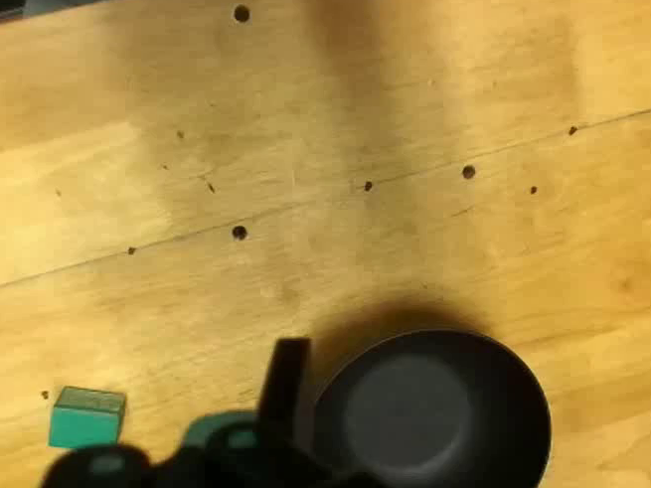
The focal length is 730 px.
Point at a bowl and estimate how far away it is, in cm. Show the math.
Pixel: (409, 413)
Endpoints: (341, 370), (547, 465)
Span in pixels = sqrt((547 - 341)^2 + (465 - 370)^2) = 227 px
True span ≈ 15.7 cm
Distance = focal length * true span / span in pixels = 730 * 15.7 / 227 = 50.5 cm
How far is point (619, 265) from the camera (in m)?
0.521
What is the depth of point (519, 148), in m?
0.488
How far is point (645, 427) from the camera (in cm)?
55.8
